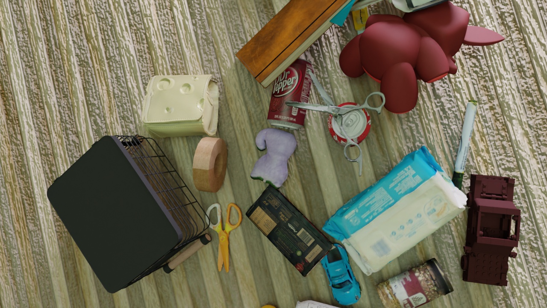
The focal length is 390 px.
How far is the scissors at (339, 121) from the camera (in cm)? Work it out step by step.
Opposite edges: (285, 102), (369, 130)
True size parallel to the image plane ≈ 12.7 cm
Size in the image = sqrt((369 - 285)^2 + (130 - 102)^2) = 89 px
Distance = focal length * true size / size in the image = 390 * 12.7 / 89 = 55.7 cm
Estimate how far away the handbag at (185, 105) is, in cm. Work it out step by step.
Opposite edges: (142, 105), (218, 105)
True size parallel to the image plane ≈ 13.4 cm
Size in the image = 218 - 142 = 76 px
Distance = focal length * true size / size in the image = 390 * 13.4 / 76 = 68.8 cm
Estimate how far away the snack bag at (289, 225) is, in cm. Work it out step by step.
Opposite edges: (257, 199), (319, 261)
True size parallel to the image plane ≈ 15.1 cm
Size in the image = sqrt((319 - 257)^2 + (261 - 199)^2) = 88 px
Distance = focal length * true size / size in the image = 390 * 15.1 / 88 = 66.9 cm
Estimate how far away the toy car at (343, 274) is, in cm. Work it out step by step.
Opposite edges: (334, 243), (356, 302)
True size parallel to the image plane ≈ 10.6 cm
Size in the image = sqrt((356 - 334)^2 + (302 - 243)^2) = 63 px
Distance = focal length * true size / size in the image = 390 * 10.6 / 63 = 65.6 cm
